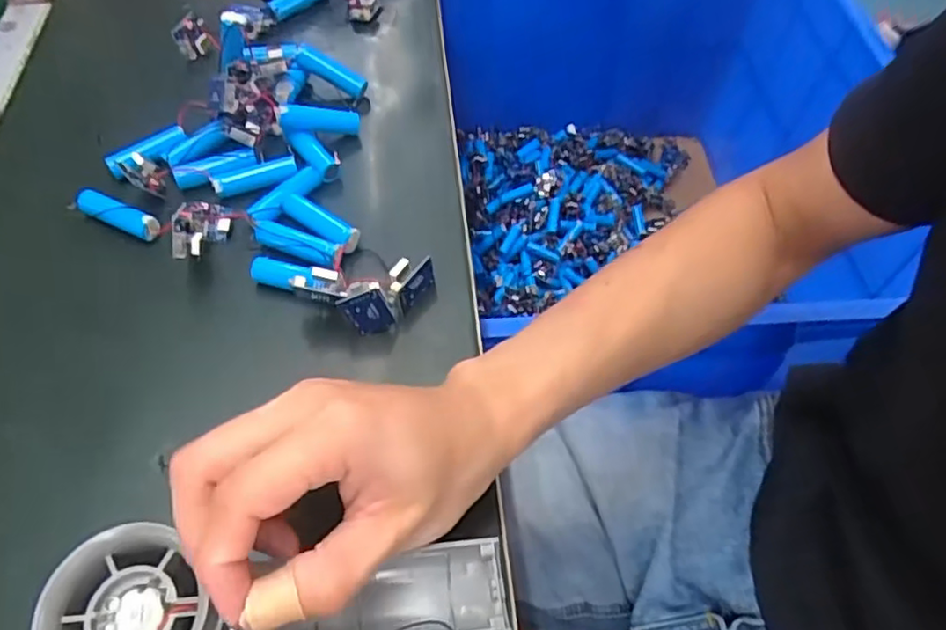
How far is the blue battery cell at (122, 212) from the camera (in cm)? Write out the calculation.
Endpoints: (76, 196), (159, 234)
Physical span ≈ 5.4 cm
Apparent span = √((159 - 76)² + (234 - 196)²) = 91 px
Focal length ≈ 640 px
Depth = focal length · physical span / apparent span = 640 · 5.4 / 91 = 38.0 cm
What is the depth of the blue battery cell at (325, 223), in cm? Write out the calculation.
Endpoints: (282, 199), (357, 245)
Physical span ≈ 5.0 cm
Apparent span = √((357 - 282)² + (245 - 199)²) = 88 px
Depth = focal length · physical span / apparent span = 640 · 5.0 / 88 = 36.4 cm
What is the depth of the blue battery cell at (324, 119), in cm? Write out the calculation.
Endpoints: (277, 117), (361, 121)
Physical span ≈ 5.4 cm
Apparent span = √((361 - 277)² + (121 - 117)²) = 84 px
Depth = focal length · physical span / apparent span = 640 · 5.4 / 84 = 41.1 cm
